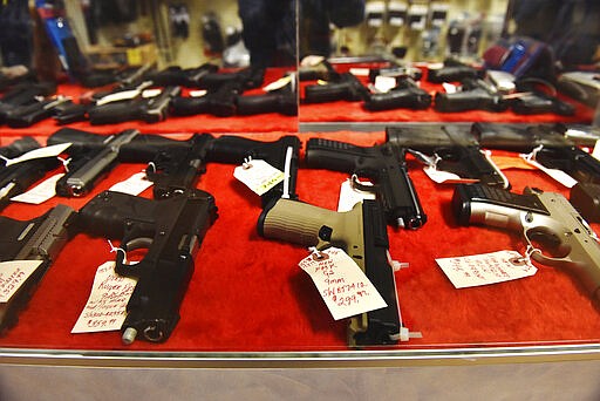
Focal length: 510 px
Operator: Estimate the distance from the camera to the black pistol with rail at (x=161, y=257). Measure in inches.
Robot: 15.7
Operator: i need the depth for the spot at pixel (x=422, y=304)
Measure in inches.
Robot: 15.3
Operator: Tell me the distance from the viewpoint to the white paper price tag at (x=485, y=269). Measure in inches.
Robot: 16.3
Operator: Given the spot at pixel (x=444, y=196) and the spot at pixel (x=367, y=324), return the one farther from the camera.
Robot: spot at pixel (x=444, y=196)
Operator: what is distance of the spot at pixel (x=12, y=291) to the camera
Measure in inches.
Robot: 14.8
